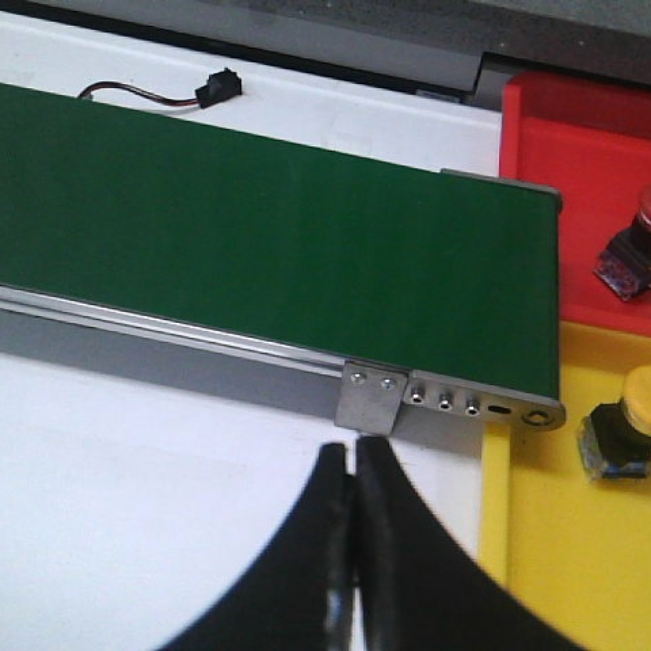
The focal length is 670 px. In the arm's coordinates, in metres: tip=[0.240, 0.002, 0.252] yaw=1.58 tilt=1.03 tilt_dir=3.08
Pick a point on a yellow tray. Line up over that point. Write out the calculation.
Yellow tray: at (650, 585)
Where the gripper would land: below the image
Offset right in the image ≈ 0.174 m
Offset up in the image ≈ 0.055 m
Image right, in the arm's axes = (cos(yaw), sin(yaw)) = (cos(1.58), sin(1.58)) = (-0.009, 1.000)
Image up, in the arm's axes = (-sin(yaw), cos(yaw)) = (-1.000, -0.009)
Move = offset right * image right + offset up * image up = 0.174 * (-0.009, 1.000) + 0.055 * (-1.000, -0.009) = (-0.057, 0.174) m
Goal = tip + move = (0.240, 0.002) + (-0.057, 0.174) = (0.183, 0.176) m
Distance to move = sqrt((-0.057)^2 + 0.174^2) = 0.183 m
Already lined up (within 0.02 m)? 0.183 >= 0.02, so no
